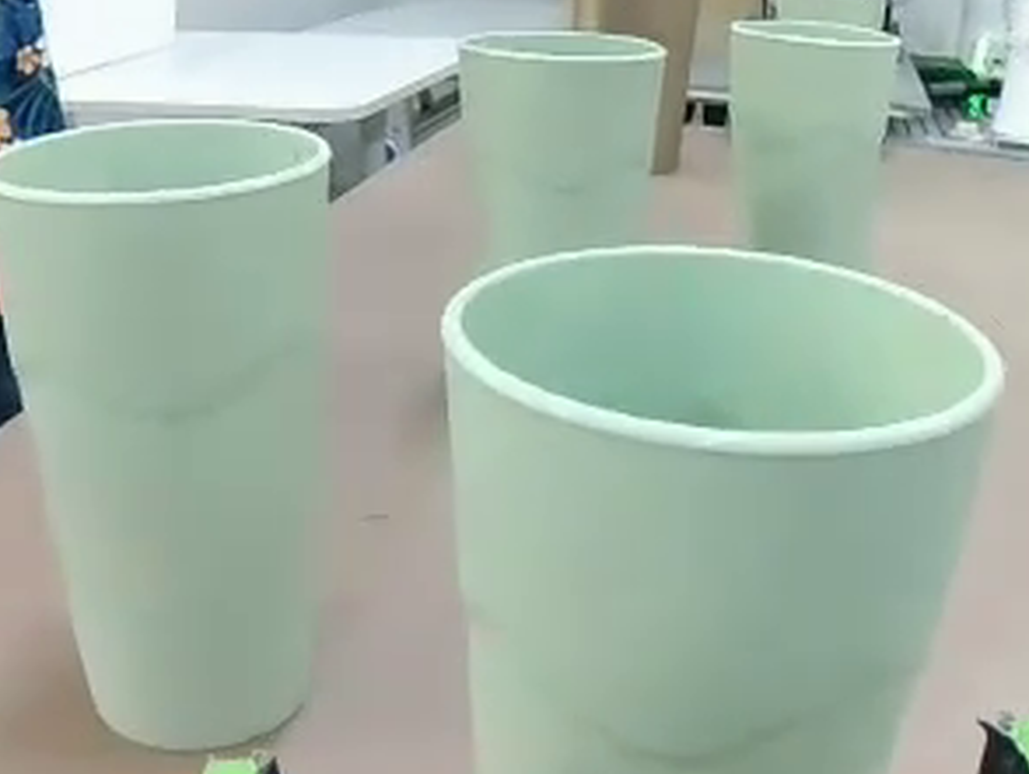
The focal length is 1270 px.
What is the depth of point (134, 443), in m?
0.30
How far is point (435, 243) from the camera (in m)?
0.80
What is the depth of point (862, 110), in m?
0.60
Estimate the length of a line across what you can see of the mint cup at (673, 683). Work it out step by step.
True size: about 7.4 cm
Edges: (472, 698), (922, 665)
Size in the image = sqrt((922 - 472)^2 + (698 - 665)^2) = 451 px
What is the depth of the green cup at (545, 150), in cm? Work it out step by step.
True size: about 7.3 cm
Edges: (474, 150), (649, 150)
Size in the image = 649 - 474 = 175 px
Depth = focal length * true size / size in the image = 1270 * 7.3 / 175 = 53.0 cm
